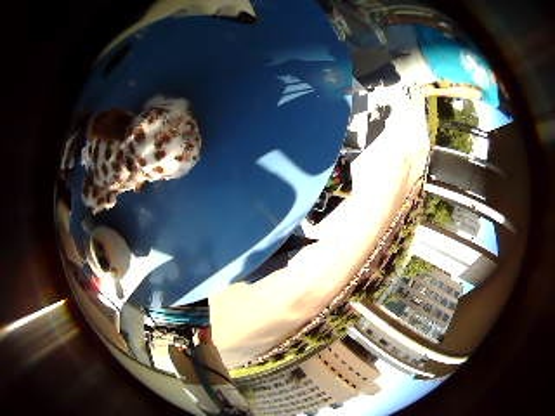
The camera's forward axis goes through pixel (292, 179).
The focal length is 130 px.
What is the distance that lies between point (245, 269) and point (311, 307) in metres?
3.445

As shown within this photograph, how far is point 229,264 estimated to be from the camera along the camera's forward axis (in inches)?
8.80

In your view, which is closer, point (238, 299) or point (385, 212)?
point (238, 299)

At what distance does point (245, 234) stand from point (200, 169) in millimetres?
135

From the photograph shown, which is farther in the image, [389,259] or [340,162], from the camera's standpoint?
[389,259]

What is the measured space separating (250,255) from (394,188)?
151.56 inches

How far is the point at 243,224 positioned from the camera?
217 mm

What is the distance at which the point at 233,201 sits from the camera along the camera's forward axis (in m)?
0.196

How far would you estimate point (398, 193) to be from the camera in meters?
3.115

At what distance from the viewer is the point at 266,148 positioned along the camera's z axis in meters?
0.199

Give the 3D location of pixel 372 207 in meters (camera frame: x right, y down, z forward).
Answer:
(1.684, 0.285, 2.397)

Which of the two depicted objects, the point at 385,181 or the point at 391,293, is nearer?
the point at 385,181

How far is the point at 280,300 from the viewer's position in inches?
67.82

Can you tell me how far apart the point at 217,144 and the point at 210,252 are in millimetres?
179

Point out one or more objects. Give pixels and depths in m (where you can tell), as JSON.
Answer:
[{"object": "spotted plush toy", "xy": [139, 151]}, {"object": "blue container", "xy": [261, 174], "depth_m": 0.208}]

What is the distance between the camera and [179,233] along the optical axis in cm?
16.0

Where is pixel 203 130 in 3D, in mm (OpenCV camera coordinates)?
(-115, -83, 144)

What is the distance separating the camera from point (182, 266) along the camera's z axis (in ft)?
0.563
